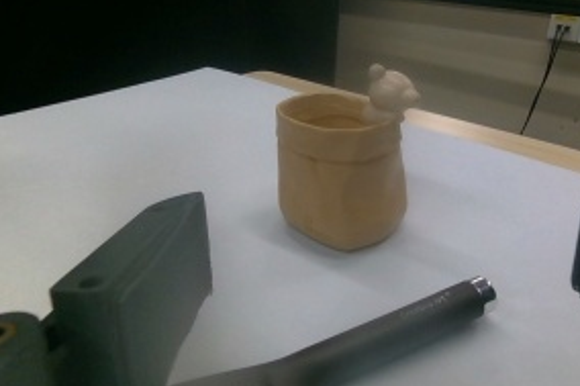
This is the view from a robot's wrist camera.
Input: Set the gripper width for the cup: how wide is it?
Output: Roughly 0.073 m.
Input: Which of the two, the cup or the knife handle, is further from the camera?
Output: The cup.
